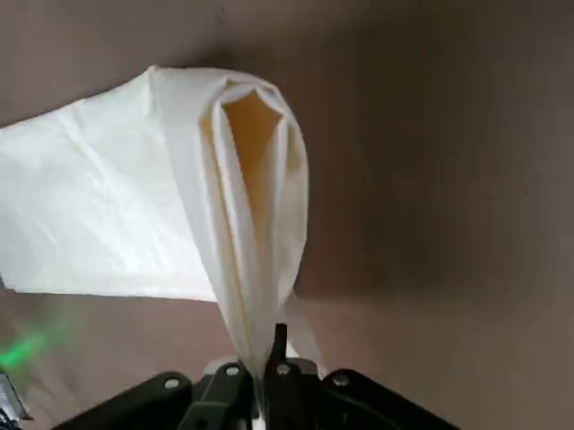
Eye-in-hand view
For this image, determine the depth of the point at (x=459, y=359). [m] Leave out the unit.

0.318

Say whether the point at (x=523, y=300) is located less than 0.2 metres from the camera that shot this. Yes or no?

No.

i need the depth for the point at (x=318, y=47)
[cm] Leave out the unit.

25.5

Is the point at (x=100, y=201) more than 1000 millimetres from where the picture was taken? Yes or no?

No.

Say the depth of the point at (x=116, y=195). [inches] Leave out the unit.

15.1

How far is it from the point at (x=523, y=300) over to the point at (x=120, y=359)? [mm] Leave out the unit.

561

